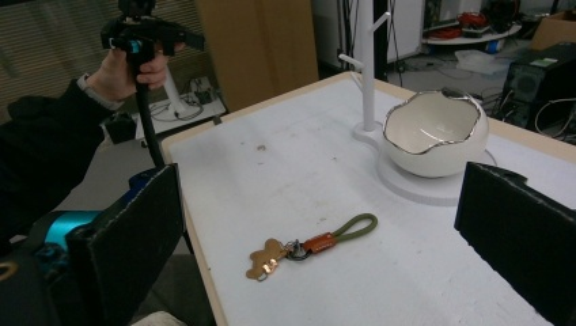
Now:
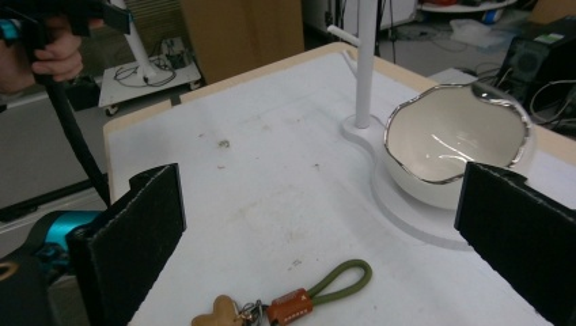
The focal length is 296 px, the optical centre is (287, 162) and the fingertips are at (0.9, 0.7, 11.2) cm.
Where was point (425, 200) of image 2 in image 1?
[417, 172]
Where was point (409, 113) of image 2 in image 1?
[401, 113]
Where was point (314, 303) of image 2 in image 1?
[336, 240]
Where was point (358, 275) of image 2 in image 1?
[367, 223]
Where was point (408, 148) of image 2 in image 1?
[403, 140]
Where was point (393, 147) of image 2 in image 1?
[390, 136]
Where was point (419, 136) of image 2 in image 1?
[410, 130]
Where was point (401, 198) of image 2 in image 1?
[399, 175]
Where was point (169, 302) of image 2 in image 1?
[232, 246]
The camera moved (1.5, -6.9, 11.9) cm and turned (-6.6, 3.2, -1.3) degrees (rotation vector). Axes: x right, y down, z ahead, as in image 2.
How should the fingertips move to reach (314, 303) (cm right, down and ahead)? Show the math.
Same point in image 1: (336, 240)
Lens distortion: small
Corrected for the turn = (336, 240) rotated by (6.6, -3.2, 1.3) degrees = (317, 205)
Disparity in y = 205 - 303 = -98 px
Pixels from centre = 205 - 162 = 43 px
Depth = (focal length * move down - pixels from centre * move ahead) / disparity = (296 * (-6.9) - 43 * 11.9) / (-98) = (-2042.4 - 511.7) / (-98) = -2554.1 / (-98) = 26.1 cm
Right of the camera = (x - centre x) * depth / focal length = (314 - 287) * 26.1 / 296 = 2.4 cm
Down from the camera = (y - centre y) * depth / focal length = (303 - 162) * 26.1 / 296 = 12.4 cm
From the fingertips = (right, down, depth) - fingertips = (2.4, 12.4, 26.1) - (0.9, 0.7, 11.2) = (1.5, 11.7, 14.9) cm
If I closed now, would that point be between the fingertips? no
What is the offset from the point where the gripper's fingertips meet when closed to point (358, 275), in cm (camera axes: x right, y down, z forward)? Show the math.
Same point in image 1: (367, 223)
Lens distortion: small
Corrected for the turn = (367, 223) rotated by (6.6, -3.2, 1.3) degrees = (347, 189)
Disparity in y = 189 - 275 = -86 px
Pixels from centre = 189 - 162 = 27 px
Depth = (focal length * move down - pixels from centre * move ahead) / disparity = (296 * (-6.9) - 27 * 11.9) / (-86) = (-2042.4 - 321.3) / (-86) = -2363.7 / (-86) = 27.5 cm
Right of the camera = (x - centre x) * depth / focal length = (358 - 287) * 27.5 / 296 = 6.6 cm
Down from the camera = (y - centre y) * depth / focal length = (275 - 162) * 27.5 / 296 = 10.5 cm
From the fingertips = (right, down, depth) - fingertips = (6.6, 10.5, 27.5) - (0.9, 0.7, 11.2) = (5.7, 9.8, 16.3) cm
If I closed now, would that point be between the fingertips? no
